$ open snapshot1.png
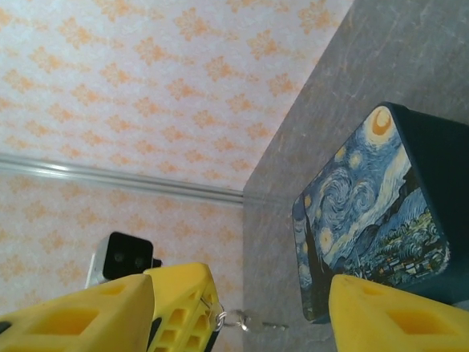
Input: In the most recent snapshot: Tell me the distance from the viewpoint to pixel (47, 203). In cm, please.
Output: 81 centimetres
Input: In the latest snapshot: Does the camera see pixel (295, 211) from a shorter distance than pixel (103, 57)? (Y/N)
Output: Y
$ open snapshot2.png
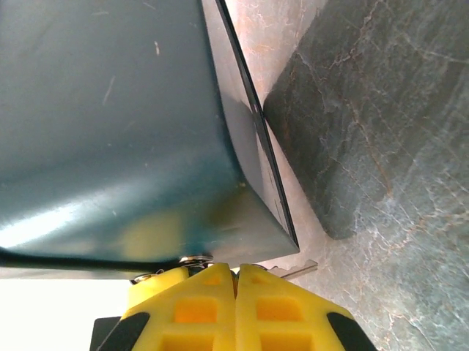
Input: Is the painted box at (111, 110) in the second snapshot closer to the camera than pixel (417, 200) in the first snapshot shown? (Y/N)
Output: Y
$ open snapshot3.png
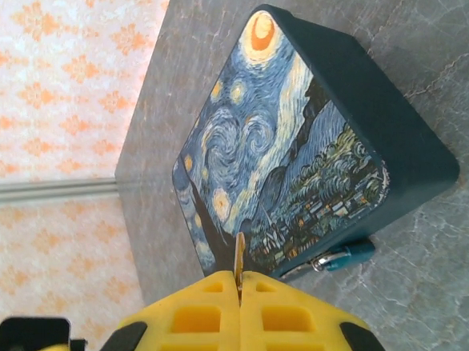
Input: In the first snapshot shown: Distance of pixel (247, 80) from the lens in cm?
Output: 60 centimetres
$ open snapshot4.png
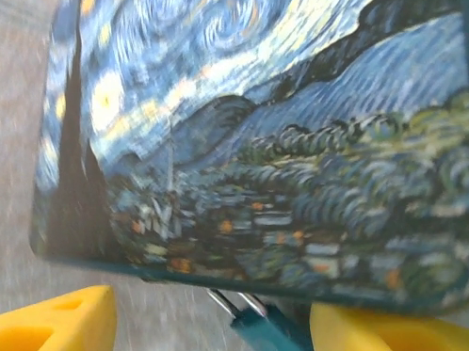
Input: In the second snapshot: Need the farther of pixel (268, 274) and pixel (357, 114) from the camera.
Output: pixel (357, 114)
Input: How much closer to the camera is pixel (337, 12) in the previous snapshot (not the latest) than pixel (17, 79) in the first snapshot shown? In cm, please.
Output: 40 centimetres
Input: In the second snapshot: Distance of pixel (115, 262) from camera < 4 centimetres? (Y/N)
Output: N
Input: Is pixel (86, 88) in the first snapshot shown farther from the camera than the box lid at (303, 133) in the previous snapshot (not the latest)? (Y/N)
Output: Y
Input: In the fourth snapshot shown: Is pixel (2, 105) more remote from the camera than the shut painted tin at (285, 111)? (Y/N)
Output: Y
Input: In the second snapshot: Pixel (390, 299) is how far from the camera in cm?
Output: 13 centimetres
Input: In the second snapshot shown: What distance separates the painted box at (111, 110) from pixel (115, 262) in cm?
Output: 5 centimetres
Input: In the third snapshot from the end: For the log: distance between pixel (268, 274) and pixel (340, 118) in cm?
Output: 8 centimetres
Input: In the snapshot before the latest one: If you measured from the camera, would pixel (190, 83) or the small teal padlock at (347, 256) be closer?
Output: the small teal padlock at (347, 256)
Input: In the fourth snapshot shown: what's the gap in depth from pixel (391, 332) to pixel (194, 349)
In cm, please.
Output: 12 centimetres
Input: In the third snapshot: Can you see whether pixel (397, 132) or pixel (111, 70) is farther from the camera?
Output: pixel (111, 70)
